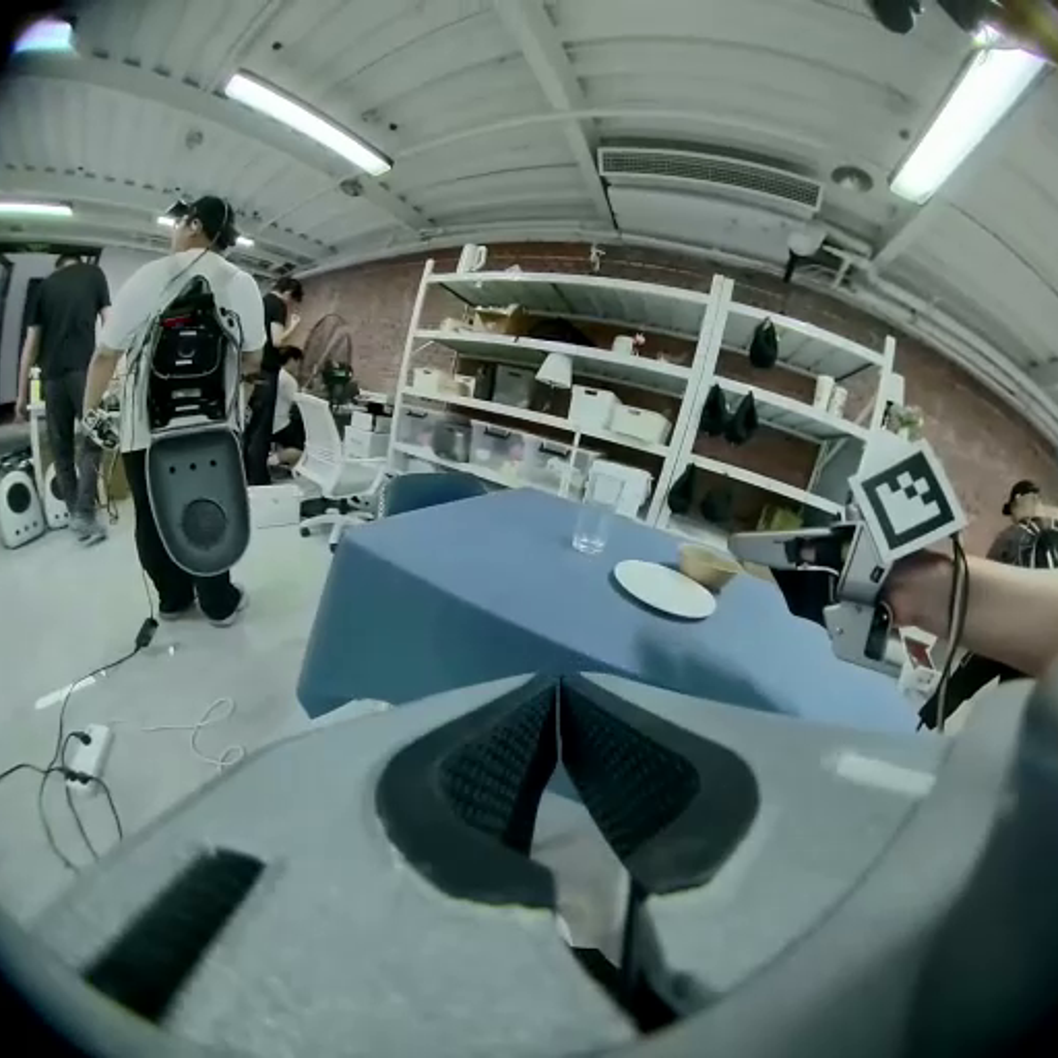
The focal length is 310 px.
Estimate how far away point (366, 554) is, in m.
0.339
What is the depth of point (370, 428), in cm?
239.4
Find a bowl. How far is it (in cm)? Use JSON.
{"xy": [709, 567], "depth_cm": 46.0}
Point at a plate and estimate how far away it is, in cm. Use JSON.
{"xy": [664, 589], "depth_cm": 42.9}
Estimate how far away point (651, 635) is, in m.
0.327
